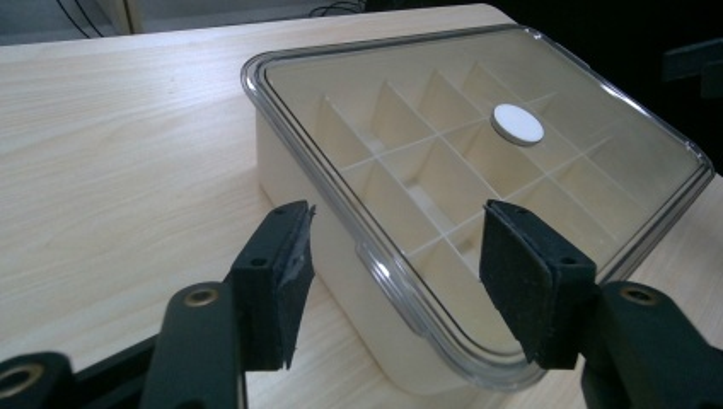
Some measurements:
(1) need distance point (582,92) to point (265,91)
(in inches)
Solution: Approximately 11.2 inches.
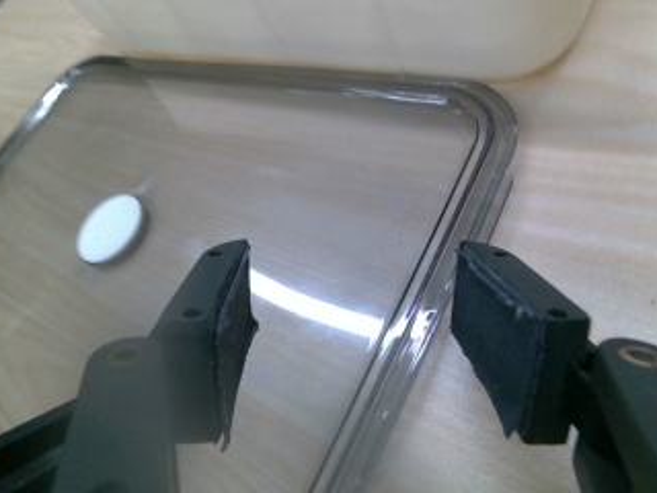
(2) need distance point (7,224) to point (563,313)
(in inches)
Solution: Approximately 10.8 inches.
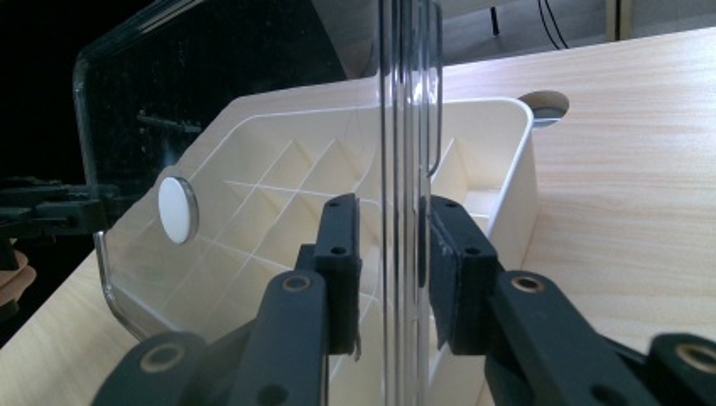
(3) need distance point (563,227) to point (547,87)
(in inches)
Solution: Approximately 5.8 inches.
